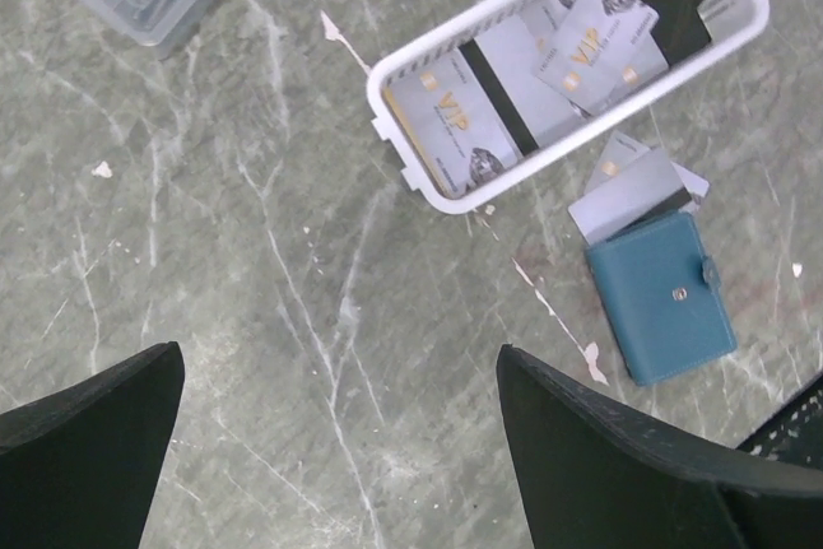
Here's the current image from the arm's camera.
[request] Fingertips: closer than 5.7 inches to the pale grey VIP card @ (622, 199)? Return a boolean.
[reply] false
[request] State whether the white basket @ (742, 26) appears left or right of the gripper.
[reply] I'd say right.
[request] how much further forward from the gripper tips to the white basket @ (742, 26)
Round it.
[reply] Close to 30 centimeters.
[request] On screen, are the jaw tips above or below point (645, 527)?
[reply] The jaw tips appear above point (645, 527) in the picture.
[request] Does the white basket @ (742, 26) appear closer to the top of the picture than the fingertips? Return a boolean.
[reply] True.
